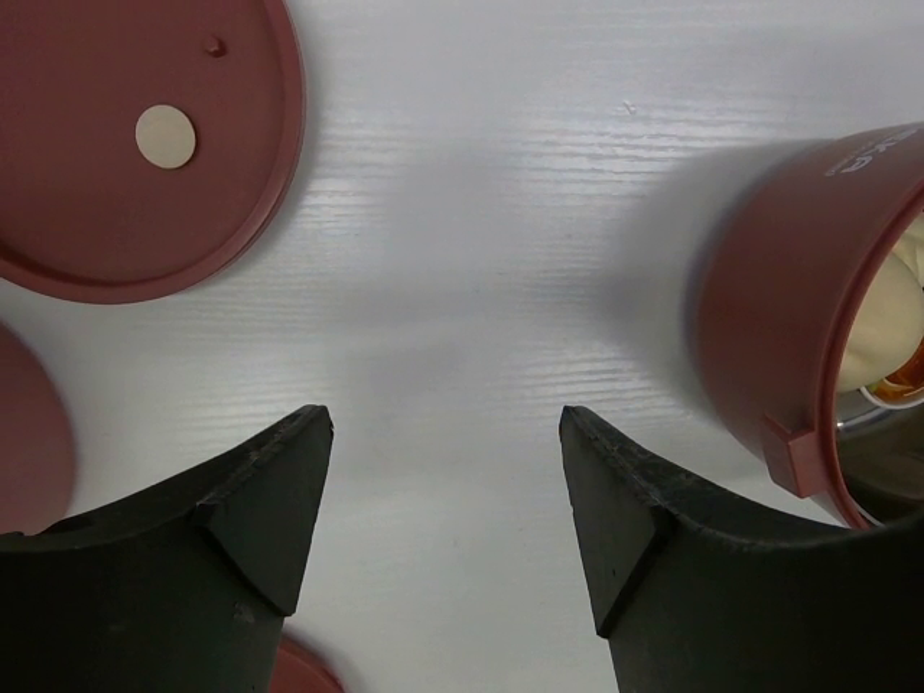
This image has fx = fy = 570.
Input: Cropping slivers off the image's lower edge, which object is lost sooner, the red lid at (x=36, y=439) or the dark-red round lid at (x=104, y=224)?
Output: The red lid.
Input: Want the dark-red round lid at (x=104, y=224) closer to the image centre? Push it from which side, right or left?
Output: Left.
